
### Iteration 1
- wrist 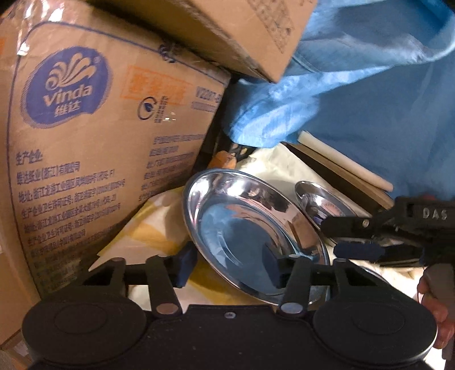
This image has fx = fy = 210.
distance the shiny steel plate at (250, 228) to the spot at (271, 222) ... 26 millimetres

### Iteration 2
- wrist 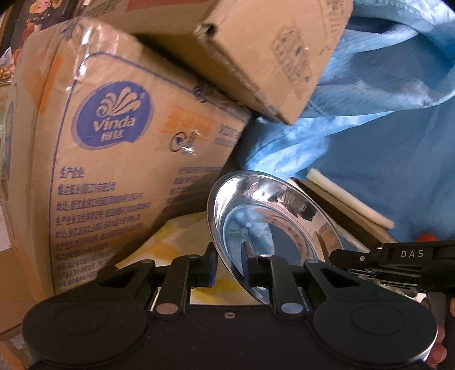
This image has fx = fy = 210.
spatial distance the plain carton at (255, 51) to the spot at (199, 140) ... 92 millimetres
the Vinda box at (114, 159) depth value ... 108 millimetres
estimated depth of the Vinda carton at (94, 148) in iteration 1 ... 99 millimetres

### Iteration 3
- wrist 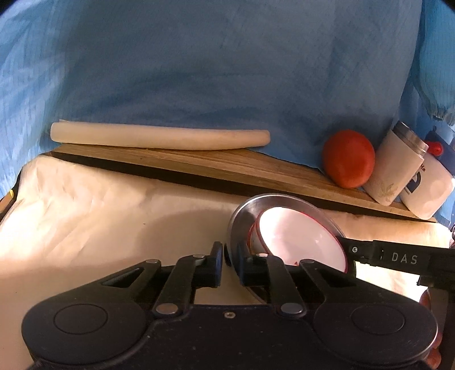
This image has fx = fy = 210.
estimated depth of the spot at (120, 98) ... 179 millimetres

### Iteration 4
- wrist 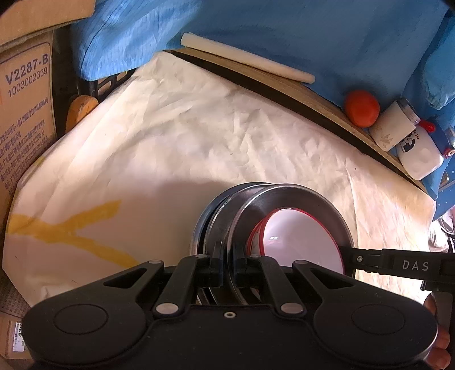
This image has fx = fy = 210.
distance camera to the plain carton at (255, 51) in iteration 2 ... 95 millimetres
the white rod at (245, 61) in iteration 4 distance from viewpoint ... 276 millimetres
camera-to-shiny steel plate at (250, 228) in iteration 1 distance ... 195 millimetres
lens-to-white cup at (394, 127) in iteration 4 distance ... 292 millimetres
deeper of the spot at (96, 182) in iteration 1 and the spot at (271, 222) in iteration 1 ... the spot at (271, 222) in iteration 1
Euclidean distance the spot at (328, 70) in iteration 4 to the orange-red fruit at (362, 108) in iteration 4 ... 93 millimetres
